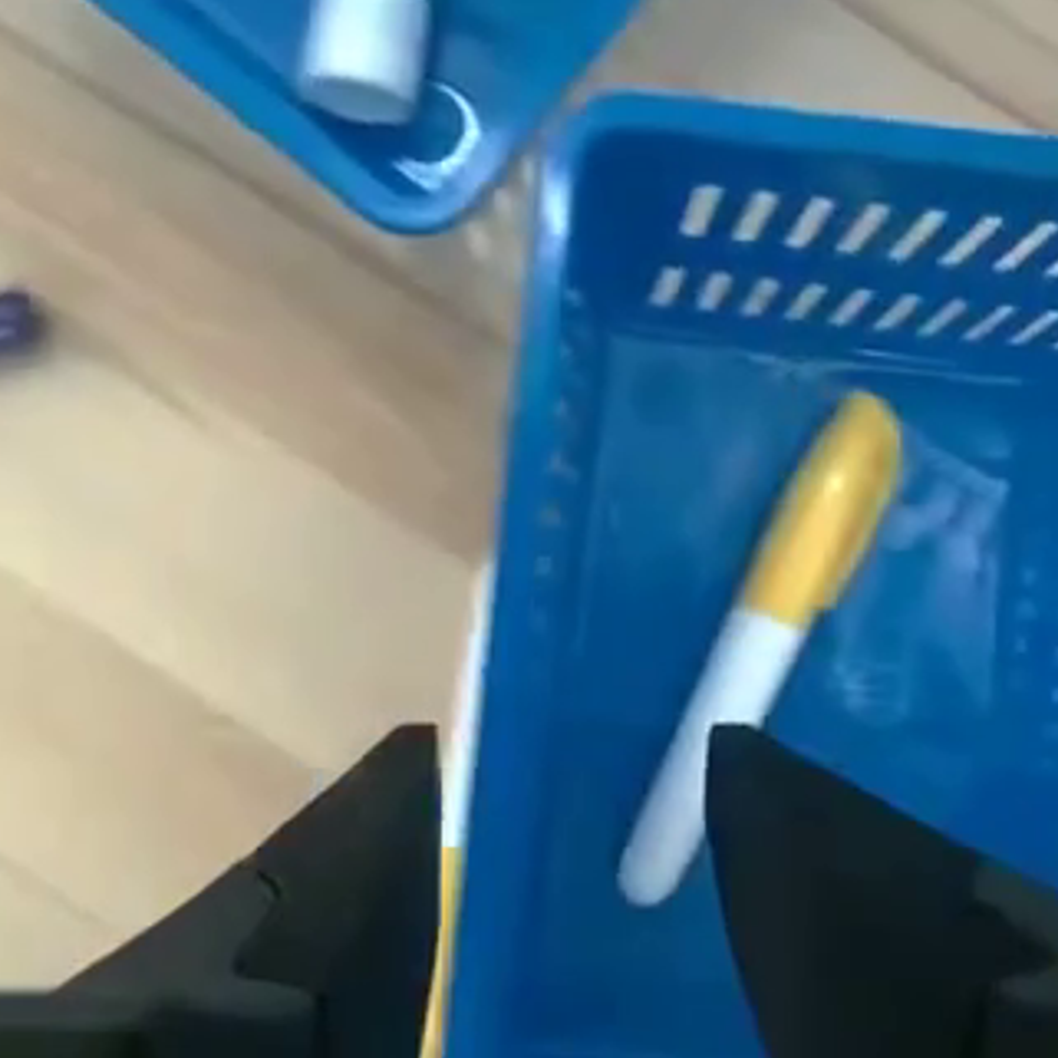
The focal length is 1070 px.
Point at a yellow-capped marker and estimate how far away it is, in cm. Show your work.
Pixel: (822, 525)
Opposite edges: (635, 900), (882, 407)
Size in the image = √((882 - 635)² + (900 - 407)²) = 551 px
Actual size ≈ 8.8 cm
Distance = focal length × actual size / size in the image = 1070 × 8.8 / 551 = 17.1 cm
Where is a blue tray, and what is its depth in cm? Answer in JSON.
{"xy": [522, 31], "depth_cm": 17.6}
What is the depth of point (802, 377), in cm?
17.5
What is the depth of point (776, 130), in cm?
11.9
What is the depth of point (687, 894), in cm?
18.0
